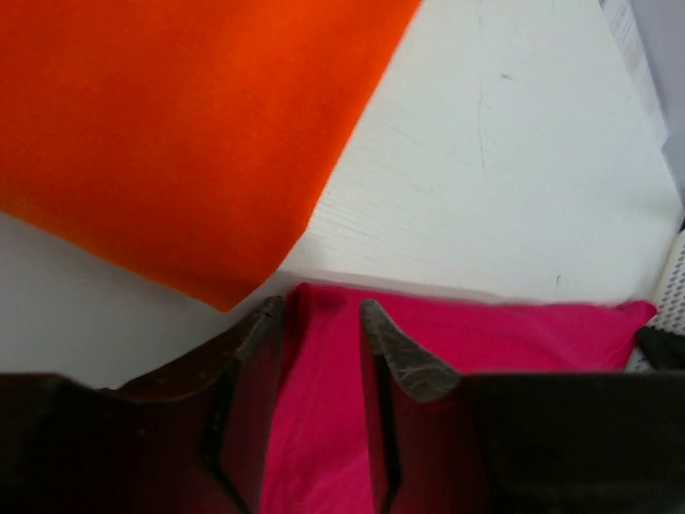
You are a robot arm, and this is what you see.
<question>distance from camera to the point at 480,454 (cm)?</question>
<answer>4.5 cm</answer>
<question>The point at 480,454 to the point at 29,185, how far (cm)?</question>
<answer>9.1 cm</answer>
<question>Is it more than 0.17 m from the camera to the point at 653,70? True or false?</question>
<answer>True</answer>
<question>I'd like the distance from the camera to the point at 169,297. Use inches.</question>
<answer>5.0 in</answer>
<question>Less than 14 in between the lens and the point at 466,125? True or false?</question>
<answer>True</answer>
